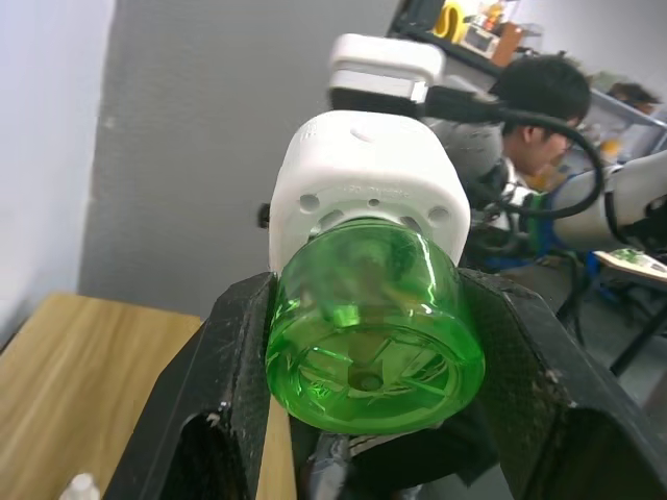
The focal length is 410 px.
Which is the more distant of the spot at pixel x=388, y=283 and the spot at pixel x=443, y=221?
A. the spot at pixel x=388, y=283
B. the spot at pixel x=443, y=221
B
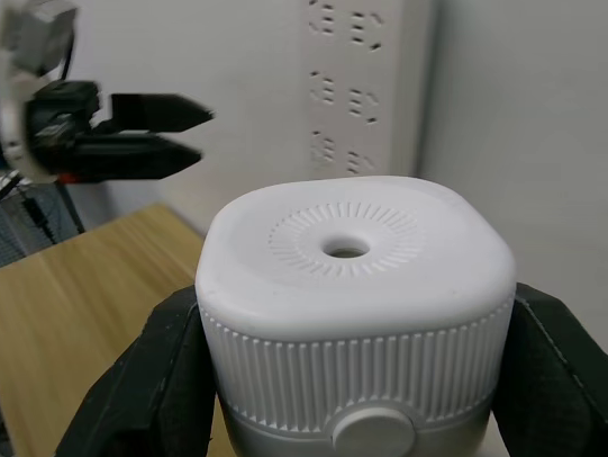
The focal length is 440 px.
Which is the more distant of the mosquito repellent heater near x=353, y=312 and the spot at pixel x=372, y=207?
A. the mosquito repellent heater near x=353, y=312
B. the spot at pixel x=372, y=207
B
